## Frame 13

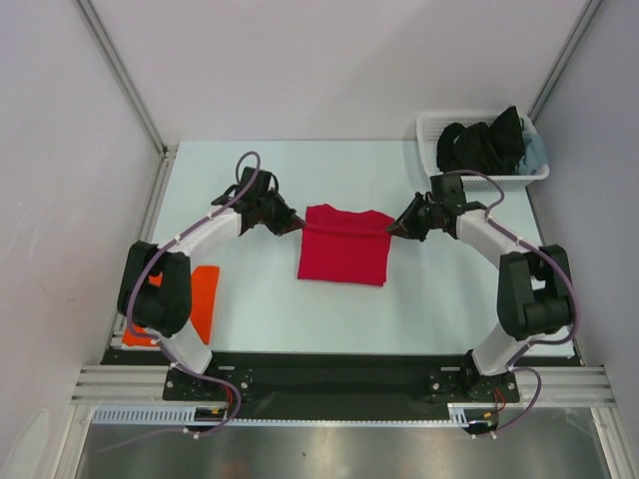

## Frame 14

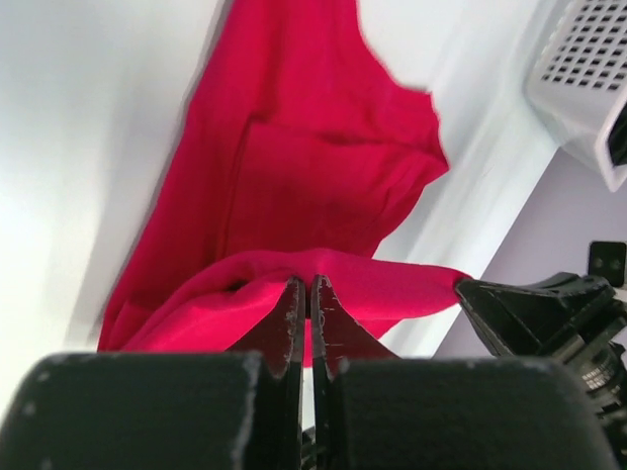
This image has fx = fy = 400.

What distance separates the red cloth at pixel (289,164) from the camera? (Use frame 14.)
24.8 centimetres
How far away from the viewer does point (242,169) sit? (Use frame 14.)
22.8 centimetres
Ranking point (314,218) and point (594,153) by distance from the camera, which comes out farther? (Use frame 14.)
point (594,153)
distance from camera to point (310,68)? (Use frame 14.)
22.3 centimetres
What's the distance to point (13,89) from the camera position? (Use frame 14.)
14.6 centimetres
